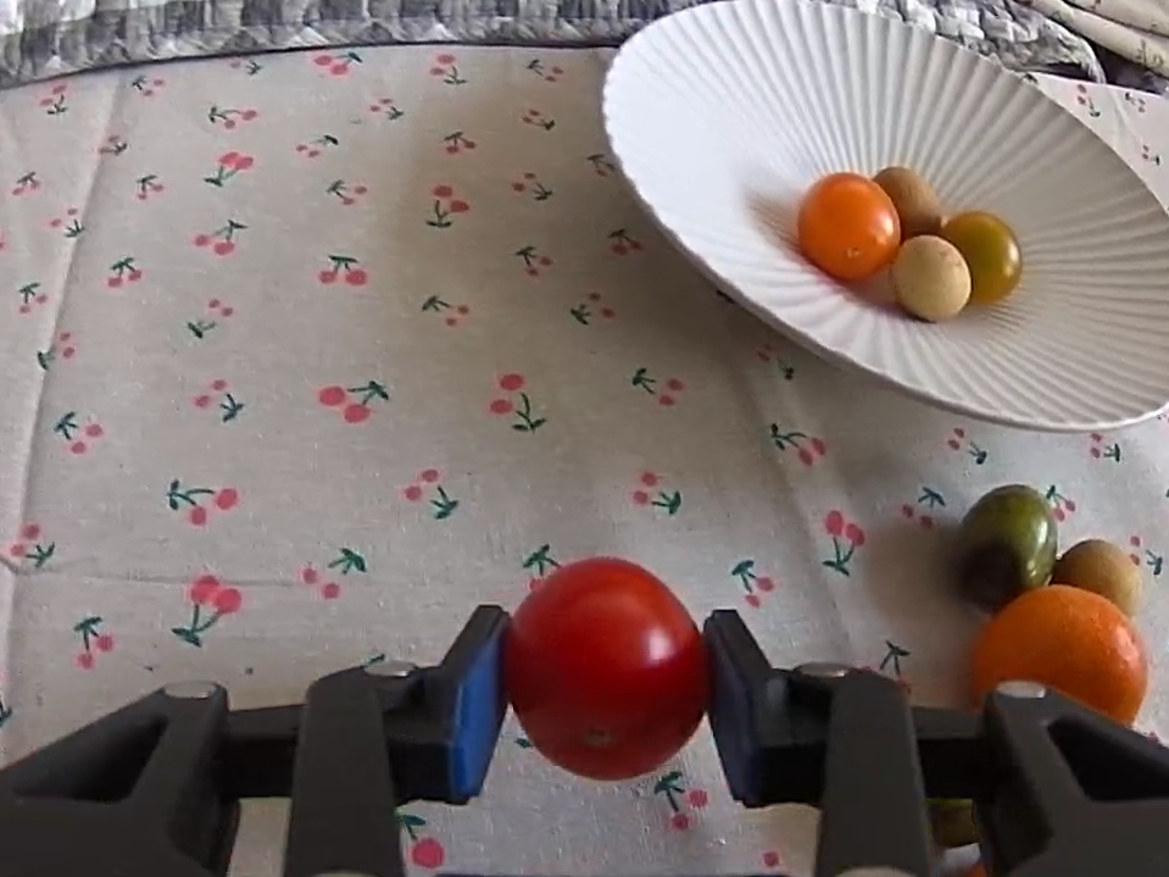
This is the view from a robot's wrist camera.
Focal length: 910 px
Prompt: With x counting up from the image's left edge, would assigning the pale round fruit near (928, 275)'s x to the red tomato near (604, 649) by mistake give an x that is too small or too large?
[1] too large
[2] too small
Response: 1

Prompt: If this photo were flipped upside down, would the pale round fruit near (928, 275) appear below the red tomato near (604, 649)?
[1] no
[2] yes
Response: 2

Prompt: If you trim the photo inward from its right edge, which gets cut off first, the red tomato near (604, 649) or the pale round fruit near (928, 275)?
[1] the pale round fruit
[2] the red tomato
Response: 1

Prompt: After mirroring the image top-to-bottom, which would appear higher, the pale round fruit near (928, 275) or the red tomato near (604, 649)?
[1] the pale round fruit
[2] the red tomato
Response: 2

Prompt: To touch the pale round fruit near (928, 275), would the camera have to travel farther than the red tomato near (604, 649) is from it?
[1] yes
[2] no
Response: 1

